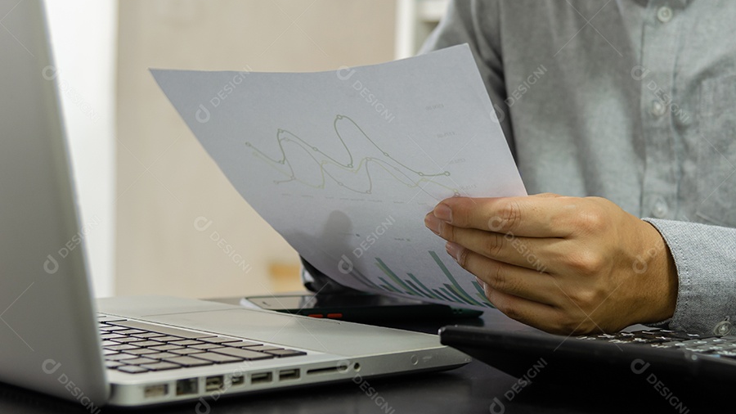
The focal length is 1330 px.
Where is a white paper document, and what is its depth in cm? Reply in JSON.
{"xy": [357, 162], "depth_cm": 72.9}
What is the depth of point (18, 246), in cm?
59.5
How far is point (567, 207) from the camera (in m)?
0.719
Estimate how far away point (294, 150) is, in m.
0.764
